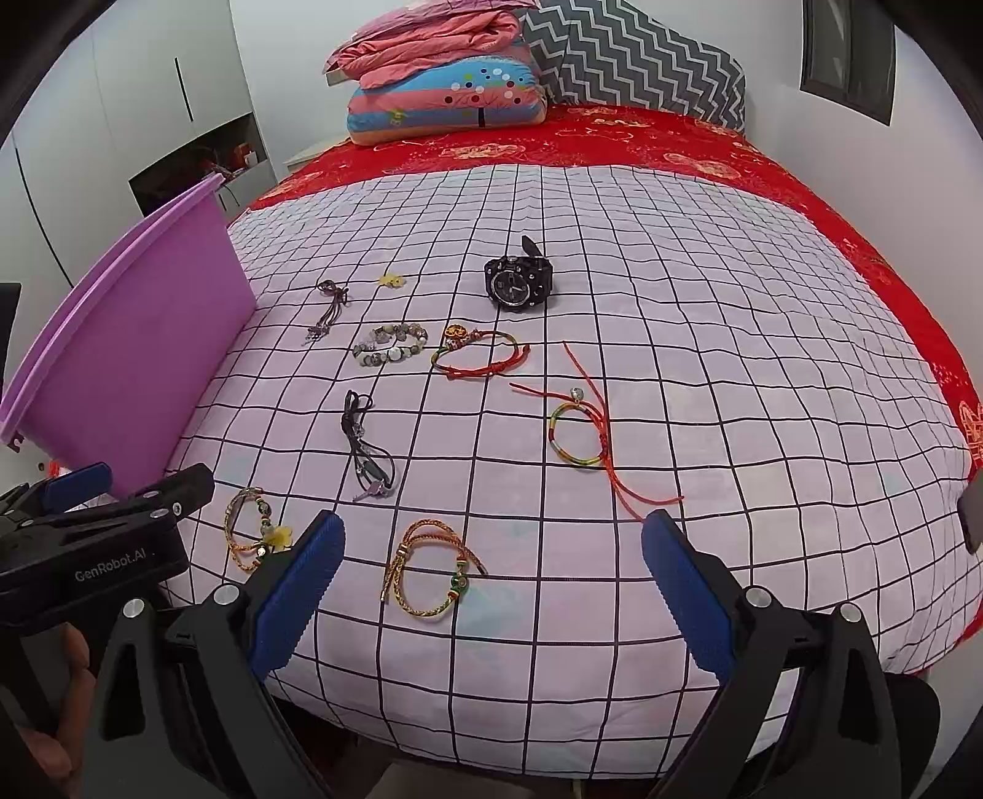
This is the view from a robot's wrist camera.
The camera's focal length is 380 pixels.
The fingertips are 10 cm off the bed.
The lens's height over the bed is 22 cm.
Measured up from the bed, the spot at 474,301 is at 0 cm.
